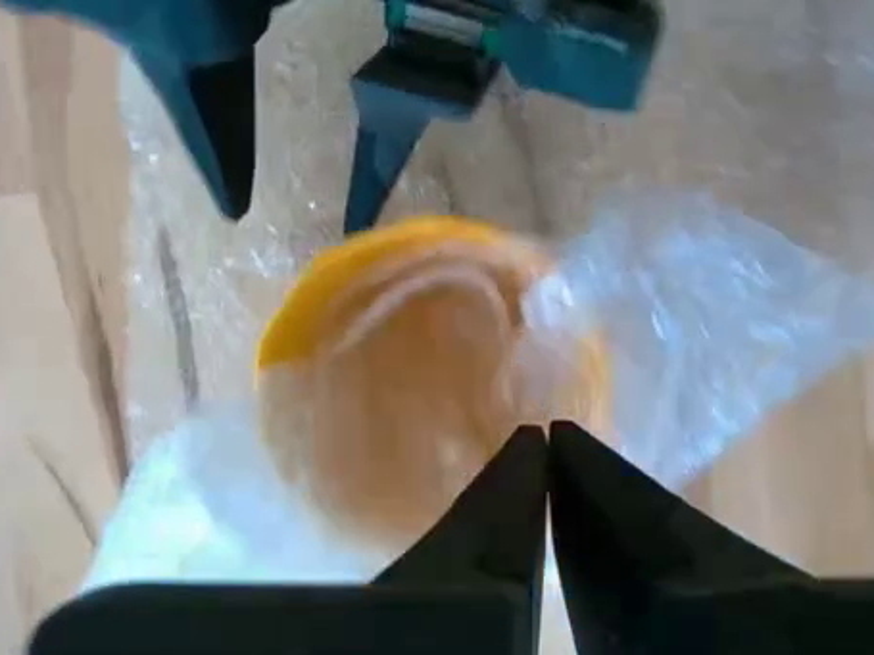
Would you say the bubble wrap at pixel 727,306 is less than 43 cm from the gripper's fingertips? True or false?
True.

